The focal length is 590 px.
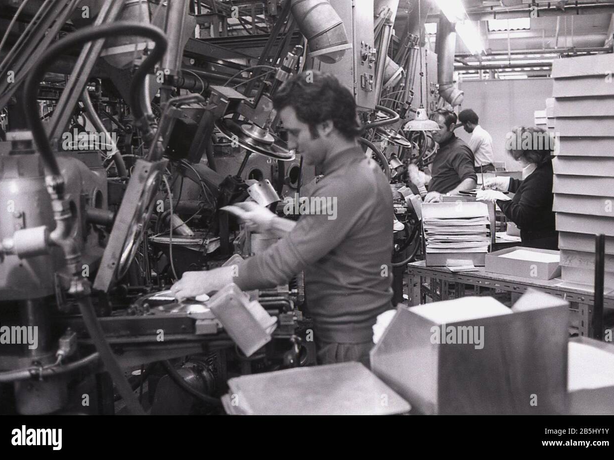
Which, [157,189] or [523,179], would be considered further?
[523,179]

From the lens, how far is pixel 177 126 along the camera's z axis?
7.31 feet

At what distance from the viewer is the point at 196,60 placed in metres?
3.50

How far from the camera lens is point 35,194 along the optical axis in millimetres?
1371

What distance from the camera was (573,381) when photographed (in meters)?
1.42

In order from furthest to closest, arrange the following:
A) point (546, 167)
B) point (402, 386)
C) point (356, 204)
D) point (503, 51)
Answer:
1. point (503, 51)
2. point (546, 167)
3. point (356, 204)
4. point (402, 386)

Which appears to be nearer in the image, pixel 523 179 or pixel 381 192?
pixel 381 192

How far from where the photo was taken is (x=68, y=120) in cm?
176

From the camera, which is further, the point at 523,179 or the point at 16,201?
the point at 523,179

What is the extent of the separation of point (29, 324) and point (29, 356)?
0.08m

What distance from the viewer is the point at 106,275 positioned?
152 centimetres

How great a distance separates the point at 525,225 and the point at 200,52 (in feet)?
6.70

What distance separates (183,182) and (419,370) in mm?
1597

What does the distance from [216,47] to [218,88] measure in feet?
4.23

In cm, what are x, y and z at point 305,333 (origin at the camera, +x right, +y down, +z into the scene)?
(-1, 47, 268)

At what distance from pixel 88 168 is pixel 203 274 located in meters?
0.45

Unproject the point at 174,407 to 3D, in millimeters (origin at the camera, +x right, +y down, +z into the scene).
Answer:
(-469, 625, 2094)

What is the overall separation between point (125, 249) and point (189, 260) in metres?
0.74

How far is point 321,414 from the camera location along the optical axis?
116 cm

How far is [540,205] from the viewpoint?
10.4ft

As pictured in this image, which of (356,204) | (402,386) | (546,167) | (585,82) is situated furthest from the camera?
(546,167)

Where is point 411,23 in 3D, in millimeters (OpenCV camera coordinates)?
(1029, -2039, 5834)

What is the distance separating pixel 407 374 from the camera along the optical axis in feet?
4.13
